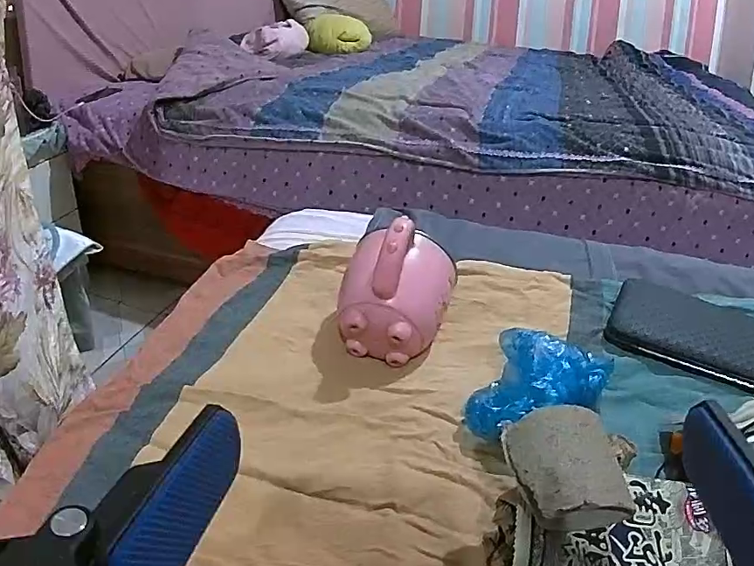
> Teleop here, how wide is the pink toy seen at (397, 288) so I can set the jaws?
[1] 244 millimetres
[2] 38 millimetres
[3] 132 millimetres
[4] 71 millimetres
4
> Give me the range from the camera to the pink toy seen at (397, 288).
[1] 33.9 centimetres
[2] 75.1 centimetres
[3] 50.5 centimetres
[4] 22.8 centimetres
1
